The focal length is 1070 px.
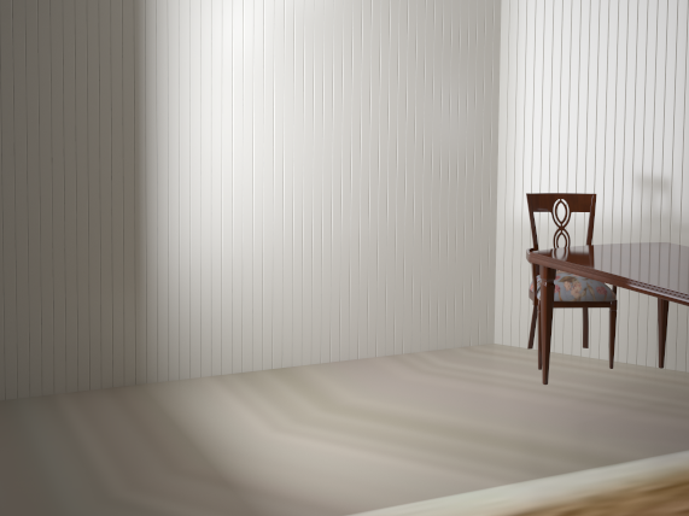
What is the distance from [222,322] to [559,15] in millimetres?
2373

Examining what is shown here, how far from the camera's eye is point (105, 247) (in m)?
5.11

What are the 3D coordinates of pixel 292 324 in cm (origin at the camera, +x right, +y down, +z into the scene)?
(-26, 34, 554)

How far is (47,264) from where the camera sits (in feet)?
16.5

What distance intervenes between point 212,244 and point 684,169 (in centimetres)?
239

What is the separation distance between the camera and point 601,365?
5542 mm

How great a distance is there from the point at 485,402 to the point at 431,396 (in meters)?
0.26

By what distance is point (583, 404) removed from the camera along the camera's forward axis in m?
4.88

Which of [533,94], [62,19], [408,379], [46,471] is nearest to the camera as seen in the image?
[46,471]

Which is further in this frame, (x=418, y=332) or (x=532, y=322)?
(x=418, y=332)

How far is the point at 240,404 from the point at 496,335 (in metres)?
1.72

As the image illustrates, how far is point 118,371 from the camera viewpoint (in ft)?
17.1

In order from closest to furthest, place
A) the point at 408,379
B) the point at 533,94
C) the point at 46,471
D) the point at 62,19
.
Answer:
1. the point at 46,471
2. the point at 62,19
3. the point at 408,379
4. the point at 533,94

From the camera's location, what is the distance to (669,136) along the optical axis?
17.4 ft

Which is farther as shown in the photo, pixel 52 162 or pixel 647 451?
pixel 52 162

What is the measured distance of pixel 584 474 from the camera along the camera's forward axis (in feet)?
13.2

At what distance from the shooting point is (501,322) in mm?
5991

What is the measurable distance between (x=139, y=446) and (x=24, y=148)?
1.47 metres

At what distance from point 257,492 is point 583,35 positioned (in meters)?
2.99

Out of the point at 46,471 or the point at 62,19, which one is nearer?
the point at 46,471

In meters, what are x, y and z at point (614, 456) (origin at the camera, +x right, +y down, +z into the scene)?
(1.07, 0.78, 4.21)

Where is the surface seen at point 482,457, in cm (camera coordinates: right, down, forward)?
(54, 78, 422)

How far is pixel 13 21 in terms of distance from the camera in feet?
15.7
